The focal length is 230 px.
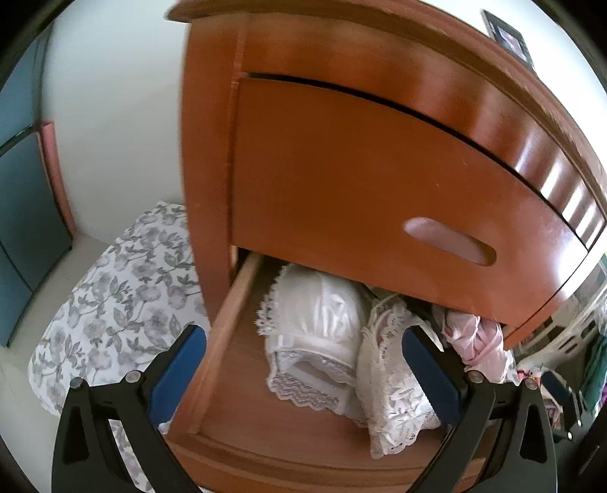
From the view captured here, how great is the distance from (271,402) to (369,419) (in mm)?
99

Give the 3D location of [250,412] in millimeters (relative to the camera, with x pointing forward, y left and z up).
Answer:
(194, 53, -152)

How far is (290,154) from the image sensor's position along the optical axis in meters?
0.14

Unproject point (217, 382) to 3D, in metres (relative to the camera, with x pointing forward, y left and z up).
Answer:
(0.205, 0.088, -0.124)

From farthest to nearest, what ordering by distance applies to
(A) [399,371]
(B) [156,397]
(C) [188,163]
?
(A) [399,371]
(C) [188,163]
(B) [156,397]

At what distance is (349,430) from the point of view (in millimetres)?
197

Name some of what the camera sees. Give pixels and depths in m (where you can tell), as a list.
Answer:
- white lace-trimmed garment [315, 326]
- floral sheet [114, 303]: 0.395 m
- blue panel [23, 212]
- reddish wooden dresser [379, 182]: 0.144 m

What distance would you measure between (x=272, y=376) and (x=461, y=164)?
245 mm

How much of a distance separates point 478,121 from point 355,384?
0.25 m

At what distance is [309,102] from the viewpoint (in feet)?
0.39

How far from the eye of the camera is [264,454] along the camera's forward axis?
165 millimetres

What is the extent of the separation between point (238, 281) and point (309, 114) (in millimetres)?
168

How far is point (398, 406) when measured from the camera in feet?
0.56

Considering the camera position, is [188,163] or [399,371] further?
[399,371]

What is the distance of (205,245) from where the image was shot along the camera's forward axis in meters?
0.22

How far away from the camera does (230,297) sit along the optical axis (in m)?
0.21

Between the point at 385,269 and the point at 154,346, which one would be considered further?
the point at 154,346

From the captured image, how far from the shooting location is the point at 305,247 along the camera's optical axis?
197 mm
